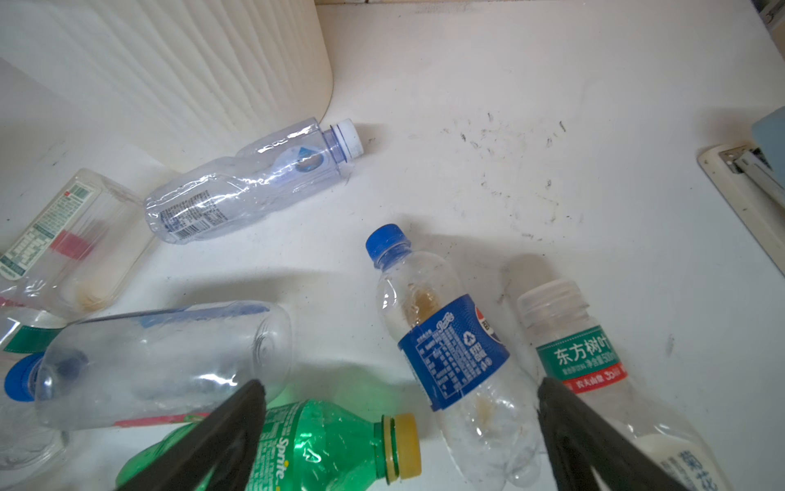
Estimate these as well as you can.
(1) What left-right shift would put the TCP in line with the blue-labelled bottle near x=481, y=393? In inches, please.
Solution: 1.7 in to the right
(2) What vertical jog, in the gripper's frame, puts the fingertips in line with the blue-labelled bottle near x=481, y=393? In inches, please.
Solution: 1.7 in down
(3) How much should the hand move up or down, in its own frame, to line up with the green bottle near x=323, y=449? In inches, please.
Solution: 3.0 in down
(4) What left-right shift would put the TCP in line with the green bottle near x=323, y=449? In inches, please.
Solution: 1.7 in to the left
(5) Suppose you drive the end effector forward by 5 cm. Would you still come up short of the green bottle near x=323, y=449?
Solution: No
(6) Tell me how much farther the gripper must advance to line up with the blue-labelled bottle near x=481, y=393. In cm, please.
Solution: 3.4 cm
